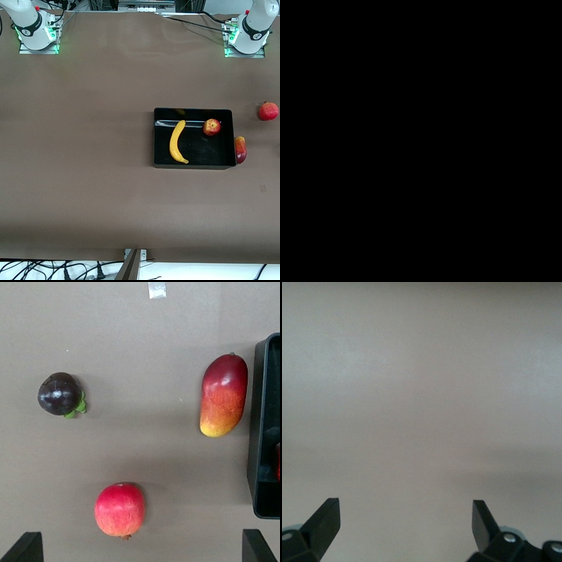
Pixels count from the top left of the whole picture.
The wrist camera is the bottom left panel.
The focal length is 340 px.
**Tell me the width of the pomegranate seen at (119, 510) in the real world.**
75 mm

